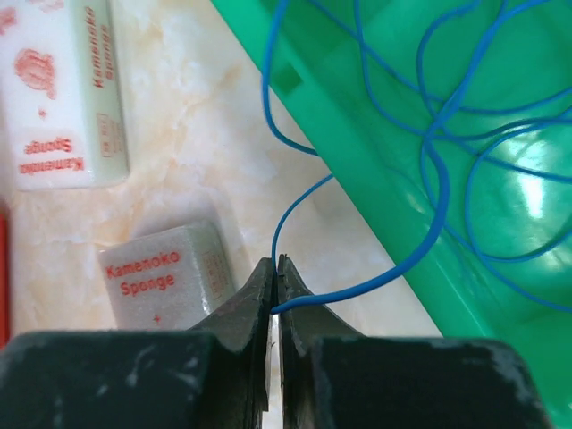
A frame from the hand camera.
How far apart, point to point, are the point at <291, 78> and the green tray at <375, 189>?
Approximately 3.5cm.
What's the distance to the green tray at <375, 189> from the camera position?
Approximately 8.5cm.
What depth would a depth sensor at the camera report for the point at <330, 15>?
Approximately 15.6cm.
depth from camera for the point at <208, 64>
Approximately 18.8cm.
Of the point at <291, 78> and the point at <147, 222>, which one is farther from the camera?
The point at <147, 222>.
